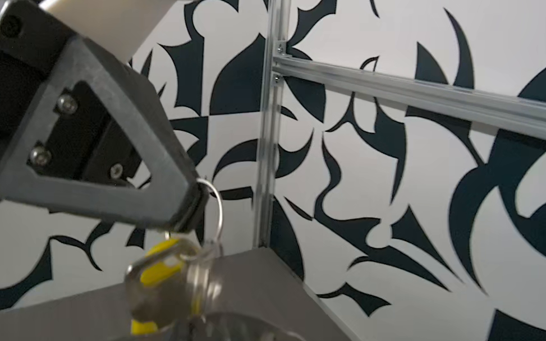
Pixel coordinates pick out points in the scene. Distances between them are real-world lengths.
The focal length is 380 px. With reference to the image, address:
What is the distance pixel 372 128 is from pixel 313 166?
0.563ft

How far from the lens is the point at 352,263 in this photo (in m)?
0.73

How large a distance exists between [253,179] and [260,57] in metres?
0.27

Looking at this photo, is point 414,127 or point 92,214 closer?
point 92,214

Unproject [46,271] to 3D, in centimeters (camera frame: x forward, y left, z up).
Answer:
(71.3, 45.2, -18.8)

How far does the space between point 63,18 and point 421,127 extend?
1.710 feet

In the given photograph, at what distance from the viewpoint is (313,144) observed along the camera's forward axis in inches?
30.36

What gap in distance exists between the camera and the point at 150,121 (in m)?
0.12

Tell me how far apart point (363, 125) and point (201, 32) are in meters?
0.35

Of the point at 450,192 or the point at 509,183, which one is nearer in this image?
the point at 509,183

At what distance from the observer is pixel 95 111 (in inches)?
5.50

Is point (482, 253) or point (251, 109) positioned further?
point (251, 109)

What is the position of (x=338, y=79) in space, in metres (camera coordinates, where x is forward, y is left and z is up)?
(0.658, -0.107, 0.147)

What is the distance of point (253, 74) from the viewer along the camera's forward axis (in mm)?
818

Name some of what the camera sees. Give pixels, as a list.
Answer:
- small silvery ring (213, 208)

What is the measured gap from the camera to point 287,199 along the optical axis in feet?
2.87

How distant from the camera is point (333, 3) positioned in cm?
66.9

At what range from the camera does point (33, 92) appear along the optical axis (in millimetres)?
134
